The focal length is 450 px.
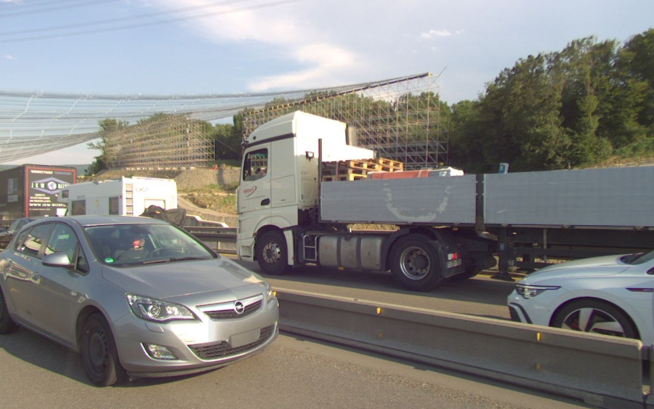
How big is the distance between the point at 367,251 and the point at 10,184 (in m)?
22.2

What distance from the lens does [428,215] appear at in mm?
8312

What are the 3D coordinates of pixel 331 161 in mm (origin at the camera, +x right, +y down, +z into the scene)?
(96, -898, 9767)

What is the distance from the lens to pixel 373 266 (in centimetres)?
907

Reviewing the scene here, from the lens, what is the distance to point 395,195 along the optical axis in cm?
868

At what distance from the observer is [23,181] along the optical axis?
70.4 feet

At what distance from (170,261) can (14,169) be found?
22235mm

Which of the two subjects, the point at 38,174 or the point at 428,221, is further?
the point at 38,174

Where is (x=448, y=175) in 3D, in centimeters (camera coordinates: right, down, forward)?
(221, -51, 846)

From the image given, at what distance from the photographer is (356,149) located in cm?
1112

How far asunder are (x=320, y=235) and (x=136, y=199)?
9.00 meters

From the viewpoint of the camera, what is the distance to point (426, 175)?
8822mm

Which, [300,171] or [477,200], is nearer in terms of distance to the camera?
[477,200]

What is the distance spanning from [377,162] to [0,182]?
75.0ft

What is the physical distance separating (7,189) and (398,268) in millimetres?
23514

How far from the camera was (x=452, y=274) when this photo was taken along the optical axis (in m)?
8.11

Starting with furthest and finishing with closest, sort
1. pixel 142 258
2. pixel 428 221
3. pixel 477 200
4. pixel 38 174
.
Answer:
pixel 38 174 > pixel 428 221 > pixel 477 200 > pixel 142 258

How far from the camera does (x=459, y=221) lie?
7.97 meters

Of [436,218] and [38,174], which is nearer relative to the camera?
[436,218]

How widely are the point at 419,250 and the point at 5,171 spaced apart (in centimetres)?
2425

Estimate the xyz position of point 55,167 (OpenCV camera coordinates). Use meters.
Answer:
(-14.13, -1.88, 22.69)

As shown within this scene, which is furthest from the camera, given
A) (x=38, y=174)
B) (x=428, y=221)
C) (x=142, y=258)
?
(x=38, y=174)

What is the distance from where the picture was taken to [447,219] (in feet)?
26.5
